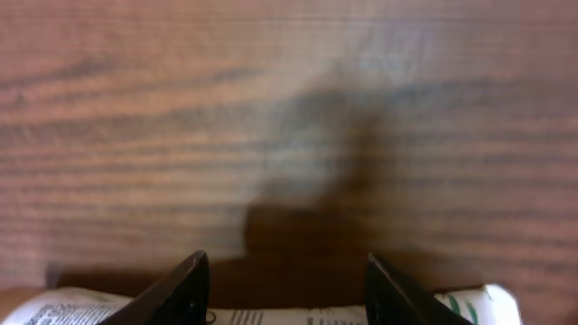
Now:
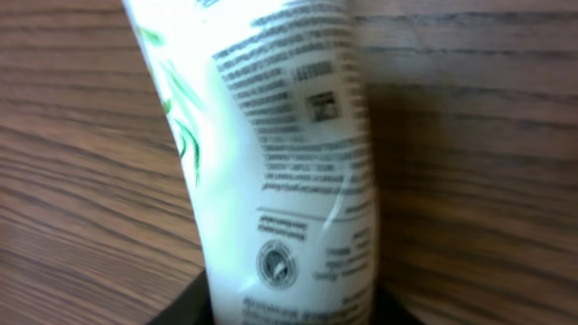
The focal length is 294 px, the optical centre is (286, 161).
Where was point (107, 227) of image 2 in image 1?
out of view
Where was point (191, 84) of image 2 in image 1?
out of view
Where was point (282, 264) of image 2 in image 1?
out of view
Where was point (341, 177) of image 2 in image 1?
out of view
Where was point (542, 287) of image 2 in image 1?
out of view
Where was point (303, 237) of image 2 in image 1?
out of view
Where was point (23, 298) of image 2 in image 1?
out of view
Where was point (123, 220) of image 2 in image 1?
out of view
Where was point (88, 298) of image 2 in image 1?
out of view
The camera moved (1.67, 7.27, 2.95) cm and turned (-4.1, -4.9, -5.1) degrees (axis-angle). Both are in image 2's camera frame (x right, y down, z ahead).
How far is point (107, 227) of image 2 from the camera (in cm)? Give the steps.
Match in image 1: out of view, so can't triangulate
Estimated depth ≈ 12.8 cm
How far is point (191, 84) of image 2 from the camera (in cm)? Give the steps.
Match in image 1: out of view, so can't triangulate
Estimated depth ≈ 6.8 cm
